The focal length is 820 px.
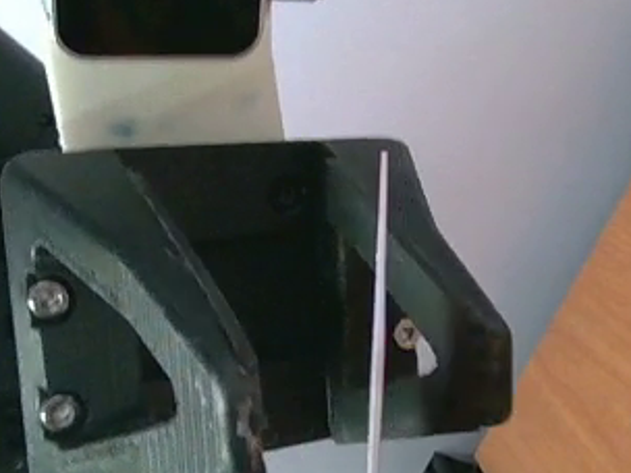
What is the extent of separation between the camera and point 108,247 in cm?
12.5

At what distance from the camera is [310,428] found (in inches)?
7.26

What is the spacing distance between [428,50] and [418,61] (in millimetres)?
11

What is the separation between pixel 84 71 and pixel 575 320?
511 mm

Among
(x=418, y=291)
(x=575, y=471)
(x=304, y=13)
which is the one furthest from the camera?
(x=304, y=13)

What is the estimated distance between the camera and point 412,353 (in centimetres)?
17.0

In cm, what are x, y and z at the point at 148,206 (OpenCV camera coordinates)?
(-2.7, -0.5, 13.6)

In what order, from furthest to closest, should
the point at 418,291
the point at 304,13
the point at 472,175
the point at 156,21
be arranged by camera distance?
1. the point at 472,175
2. the point at 304,13
3. the point at 156,21
4. the point at 418,291

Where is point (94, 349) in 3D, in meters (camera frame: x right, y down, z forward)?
(-0.040, 0.021, 0.150)

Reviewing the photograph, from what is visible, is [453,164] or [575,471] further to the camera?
[453,164]

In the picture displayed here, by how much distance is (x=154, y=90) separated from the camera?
177 millimetres

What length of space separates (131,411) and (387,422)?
0.048 meters

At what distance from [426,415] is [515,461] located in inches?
20.06

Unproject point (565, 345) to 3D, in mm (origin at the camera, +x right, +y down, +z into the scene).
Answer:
(192, 83, 610)

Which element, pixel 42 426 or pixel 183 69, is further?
pixel 183 69

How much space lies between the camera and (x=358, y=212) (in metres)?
0.161

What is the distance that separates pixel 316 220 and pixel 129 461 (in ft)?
0.236

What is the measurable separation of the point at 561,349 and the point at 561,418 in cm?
5.8

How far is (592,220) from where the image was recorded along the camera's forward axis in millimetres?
692

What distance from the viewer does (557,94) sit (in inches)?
25.88

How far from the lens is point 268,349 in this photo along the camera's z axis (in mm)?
183

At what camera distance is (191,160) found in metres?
0.170

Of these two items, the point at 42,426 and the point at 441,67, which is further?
the point at 441,67
